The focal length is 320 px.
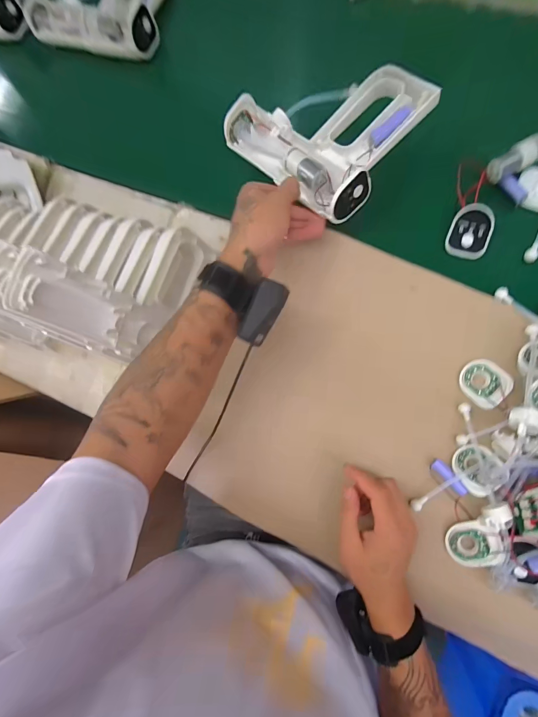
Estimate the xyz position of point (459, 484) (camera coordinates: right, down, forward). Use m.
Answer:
(0.228, 0.154, 0.345)

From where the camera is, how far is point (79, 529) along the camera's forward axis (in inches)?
9.02

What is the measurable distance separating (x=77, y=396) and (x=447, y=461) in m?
0.539

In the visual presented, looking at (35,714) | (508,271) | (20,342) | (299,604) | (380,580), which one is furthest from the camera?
(20,342)

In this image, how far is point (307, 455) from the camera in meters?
0.400

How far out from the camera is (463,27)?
20.36 inches

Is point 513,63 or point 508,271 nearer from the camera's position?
point 508,271

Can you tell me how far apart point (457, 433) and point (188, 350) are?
1.079 ft

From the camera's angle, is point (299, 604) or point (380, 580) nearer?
point (380, 580)

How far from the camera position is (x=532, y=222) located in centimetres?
41.2

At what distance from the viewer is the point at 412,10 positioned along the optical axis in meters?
0.541

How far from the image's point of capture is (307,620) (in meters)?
0.300

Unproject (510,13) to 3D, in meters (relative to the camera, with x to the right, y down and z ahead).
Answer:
(0.331, -0.453, 0.490)

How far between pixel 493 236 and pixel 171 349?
423 mm

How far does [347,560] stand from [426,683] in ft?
0.505

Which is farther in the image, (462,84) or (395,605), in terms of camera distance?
(462,84)

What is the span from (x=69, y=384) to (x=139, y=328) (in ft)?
0.620

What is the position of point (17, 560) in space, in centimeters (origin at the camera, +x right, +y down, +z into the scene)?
(-16.2, 13.5, 20.8)

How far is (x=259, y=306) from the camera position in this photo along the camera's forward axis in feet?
1.185

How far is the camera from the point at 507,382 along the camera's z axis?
36.6 cm

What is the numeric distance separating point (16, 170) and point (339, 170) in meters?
0.482

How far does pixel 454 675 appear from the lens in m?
0.393

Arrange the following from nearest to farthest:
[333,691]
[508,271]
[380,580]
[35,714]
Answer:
[35,714] < [333,691] < [380,580] < [508,271]
